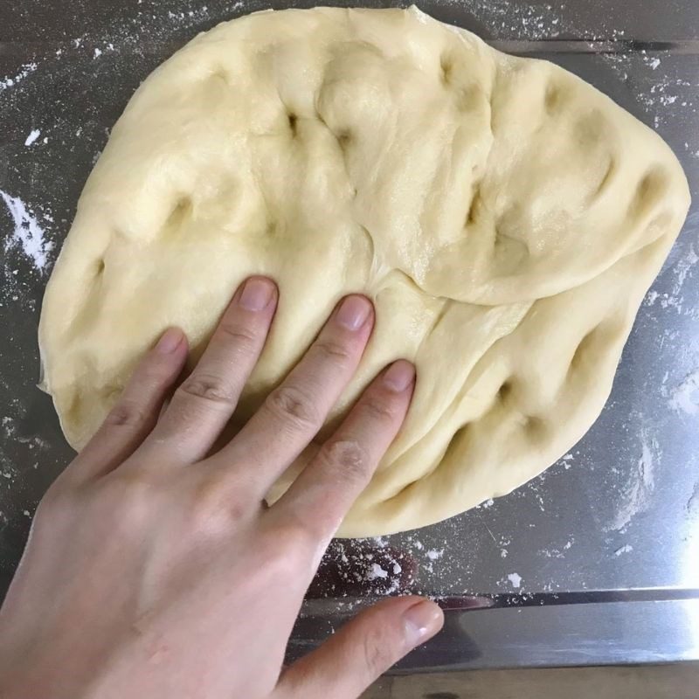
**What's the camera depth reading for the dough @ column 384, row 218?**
Approx. 38.8 cm

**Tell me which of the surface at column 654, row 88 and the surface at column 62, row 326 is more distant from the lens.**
The surface at column 654, row 88

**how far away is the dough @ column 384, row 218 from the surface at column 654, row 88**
Approx. 17.6 cm

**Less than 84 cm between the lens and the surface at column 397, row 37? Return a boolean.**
True

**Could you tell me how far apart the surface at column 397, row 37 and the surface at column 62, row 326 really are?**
Approx. 17.4 cm

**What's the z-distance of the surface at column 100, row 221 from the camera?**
Approx. 39.2 cm

